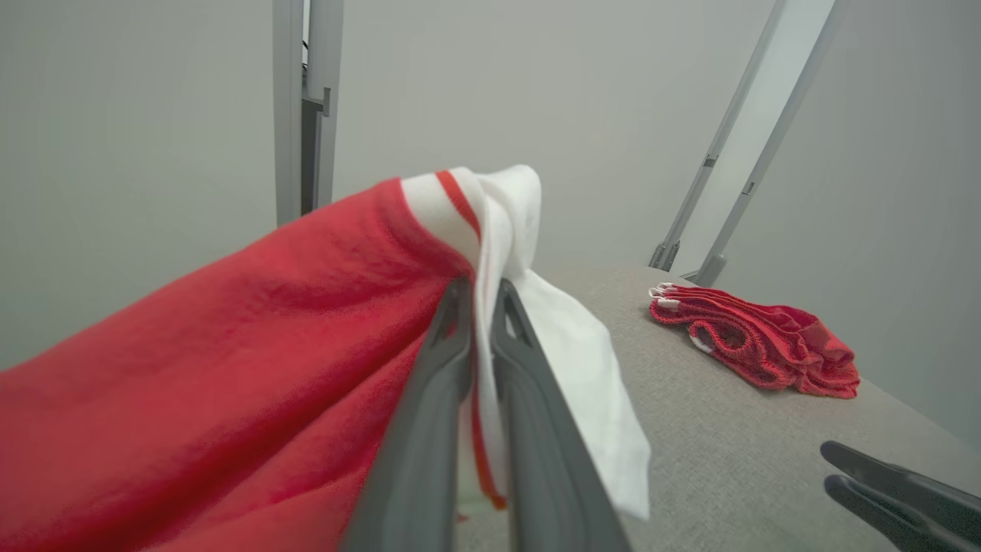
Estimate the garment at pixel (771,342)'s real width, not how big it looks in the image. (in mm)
69 mm
